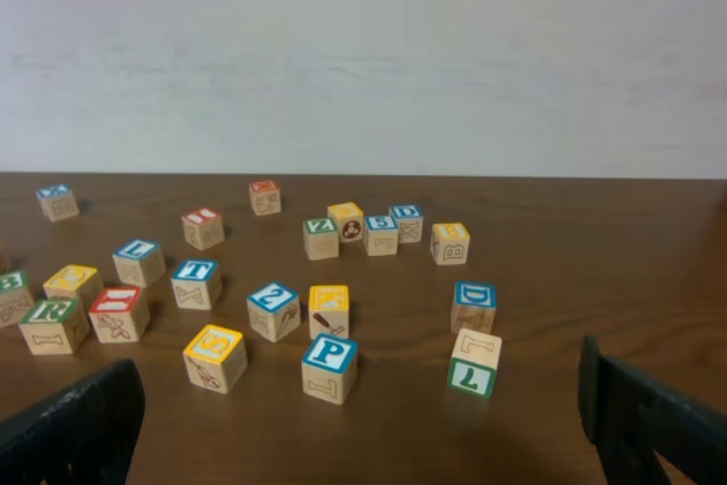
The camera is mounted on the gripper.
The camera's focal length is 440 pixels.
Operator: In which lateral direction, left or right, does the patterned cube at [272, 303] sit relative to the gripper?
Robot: Left
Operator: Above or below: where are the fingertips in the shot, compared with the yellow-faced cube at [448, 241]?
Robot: Below
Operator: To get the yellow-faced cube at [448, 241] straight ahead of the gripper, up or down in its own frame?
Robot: Down
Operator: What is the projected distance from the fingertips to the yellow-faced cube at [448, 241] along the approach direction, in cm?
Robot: About 31.5 centimeters
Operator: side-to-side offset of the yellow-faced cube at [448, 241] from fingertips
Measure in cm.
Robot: Right 8.7 centimeters
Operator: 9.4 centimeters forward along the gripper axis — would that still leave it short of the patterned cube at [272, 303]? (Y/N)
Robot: Y
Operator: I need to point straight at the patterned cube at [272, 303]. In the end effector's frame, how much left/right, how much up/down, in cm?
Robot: Left 6.5 centimeters, then down 11.1 centimeters
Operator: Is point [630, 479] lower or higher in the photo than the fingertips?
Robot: Lower
